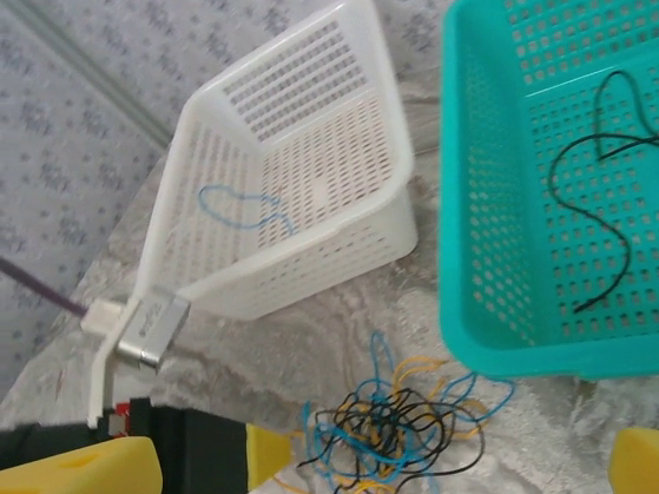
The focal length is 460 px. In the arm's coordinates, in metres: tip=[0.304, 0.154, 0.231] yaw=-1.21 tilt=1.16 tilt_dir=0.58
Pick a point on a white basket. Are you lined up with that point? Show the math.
White basket: pixel (295, 280)
Where the gripper would land, going straight down: below the image
Gap right in the image: about -0.159 m
Gap up in the image: about 0.212 m
Image right, in the arm's axes = (cos(yaw), sin(yaw)) = (cos(-1.21), sin(-1.21)) = (0.353, -0.936)
Image up, in the arm's axes = (-sin(yaw), cos(yaw)) = (0.936, 0.353)
Move = gap right * image right + gap up * image up = -0.159 * (0.353, -0.936) + 0.212 * (0.936, 0.353) = (0.142, 0.224) m
Target = tip + move = (0.304, 0.154) + (0.142, 0.224) = (0.446, 0.378) m
Length of the move = sqrt(0.142^2 + 0.224^2) = 0.265 m
Lined up (within 0.02 m)? 0.265 >= 0.02, so no
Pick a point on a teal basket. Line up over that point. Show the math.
Teal basket: pixel (567, 351)
Where the gripper would land, going straight down: below the image
Gap right in the image: about 0.035 m
Gap up in the image: about 0.066 m
Image right, in the arm's axes = (cos(yaw), sin(yaw)) = (cos(-1.21), sin(-1.21)) = (0.353, -0.936)
Image up, in the arm's axes = (-sin(yaw), cos(yaw)) = (0.936, 0.353)
Move = gap right * image right + gap up * image up = 0.035 * (0.353, -0.936) + 0.066 * (0.936, 0.353) = (0.074, -0.009) m
Target = tip + move = (0.304, 0.154) + (0.074, -0.009) = (0.378, 0.145) m
Length of the move = sqrt(0.074^2 + (-0.009)^2) = 0.075 m
Lined up before the move (within 0.02 m)? 0.075 >= 0.02, so no
